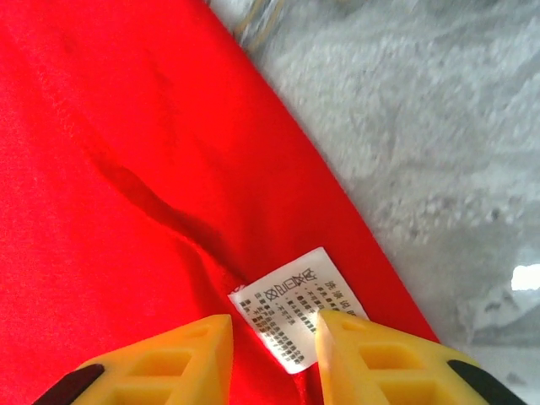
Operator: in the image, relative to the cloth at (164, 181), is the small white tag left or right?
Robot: right
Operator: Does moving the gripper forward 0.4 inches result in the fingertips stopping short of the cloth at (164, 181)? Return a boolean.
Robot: true
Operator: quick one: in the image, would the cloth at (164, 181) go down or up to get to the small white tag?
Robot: down
